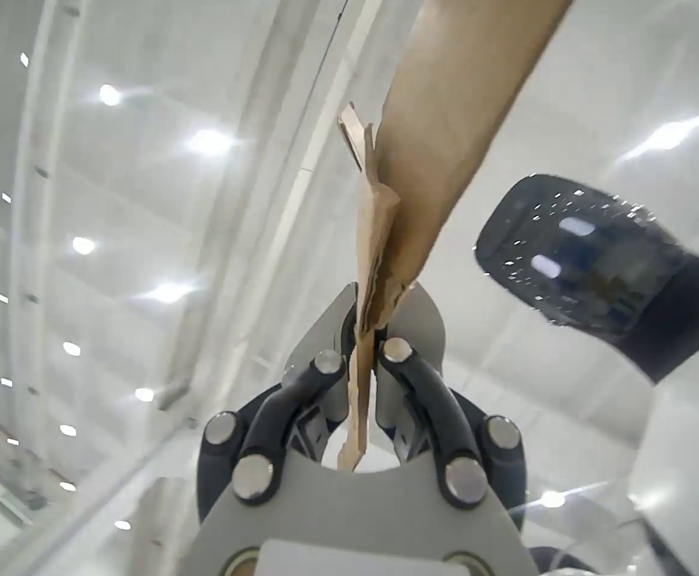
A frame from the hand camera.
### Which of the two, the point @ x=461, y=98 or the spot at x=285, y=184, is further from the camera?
The spot at x=285, y=184

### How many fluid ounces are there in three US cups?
There are 24 US fluid ounces in three US cups.

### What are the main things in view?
Gripper, torn brown cardboard, shiny black device, ceiling lights

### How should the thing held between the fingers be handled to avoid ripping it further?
Grip gently, without tugging

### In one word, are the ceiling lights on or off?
On

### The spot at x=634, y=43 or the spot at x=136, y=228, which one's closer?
The spot at x=634, y=43

